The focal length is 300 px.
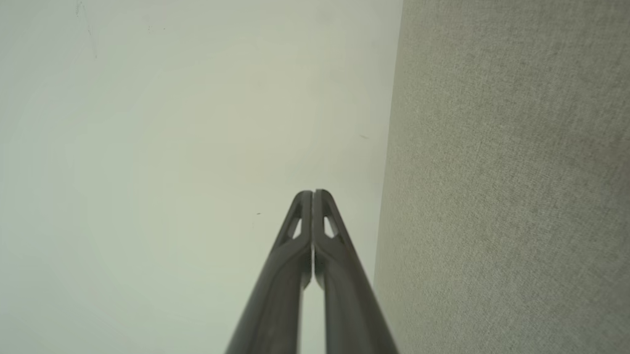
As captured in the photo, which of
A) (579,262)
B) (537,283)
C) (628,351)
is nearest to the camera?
(628,351)

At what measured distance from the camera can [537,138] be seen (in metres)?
0.17

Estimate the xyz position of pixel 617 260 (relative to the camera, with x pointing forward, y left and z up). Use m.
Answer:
(0.124, -0.136, -0.037)

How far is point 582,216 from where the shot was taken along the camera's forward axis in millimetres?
141

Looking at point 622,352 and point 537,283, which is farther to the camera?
point 537,283

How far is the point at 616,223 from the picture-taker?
0.12 m

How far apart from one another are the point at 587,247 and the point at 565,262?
0.052 feet

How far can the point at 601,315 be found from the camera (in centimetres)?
13.0

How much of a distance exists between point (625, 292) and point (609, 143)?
0.220 ft

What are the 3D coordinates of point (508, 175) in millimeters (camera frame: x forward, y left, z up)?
(190, -125, 1)

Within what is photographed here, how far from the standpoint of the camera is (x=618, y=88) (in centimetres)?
12.5

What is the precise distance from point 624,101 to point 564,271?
8.8cm

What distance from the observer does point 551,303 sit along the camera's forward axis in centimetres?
15.8

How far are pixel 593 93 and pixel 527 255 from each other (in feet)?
0.31

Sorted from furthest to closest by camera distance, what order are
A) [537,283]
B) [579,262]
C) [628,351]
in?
1. [537,283]
2. [579,262]
3. [628,351]

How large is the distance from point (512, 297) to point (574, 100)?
124 millimetres

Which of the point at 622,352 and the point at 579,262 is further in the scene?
the point at 579,262

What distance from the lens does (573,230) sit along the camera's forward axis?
0.15 metres

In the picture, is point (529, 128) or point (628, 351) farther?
point (529, 128)

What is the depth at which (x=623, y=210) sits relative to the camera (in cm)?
12.2

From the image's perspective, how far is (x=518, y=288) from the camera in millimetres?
181

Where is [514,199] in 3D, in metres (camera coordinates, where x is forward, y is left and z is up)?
(0.186, -0.127, -0.014)
